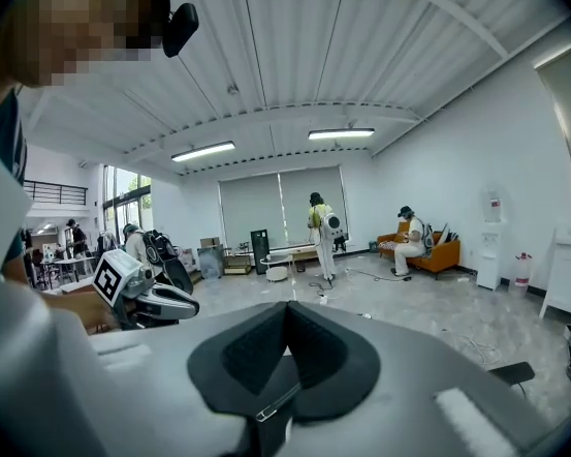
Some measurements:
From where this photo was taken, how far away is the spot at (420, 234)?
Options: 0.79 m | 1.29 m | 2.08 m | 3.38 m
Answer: 2.08 m
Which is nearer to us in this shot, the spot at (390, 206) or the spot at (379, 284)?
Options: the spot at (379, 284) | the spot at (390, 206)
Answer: the spot at (379, 284)
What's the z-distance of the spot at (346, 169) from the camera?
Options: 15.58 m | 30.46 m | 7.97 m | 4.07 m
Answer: 4.07 m
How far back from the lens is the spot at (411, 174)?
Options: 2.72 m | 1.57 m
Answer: 2.72 m
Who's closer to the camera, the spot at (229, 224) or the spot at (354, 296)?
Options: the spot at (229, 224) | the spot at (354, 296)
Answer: the spot at (354, 296)
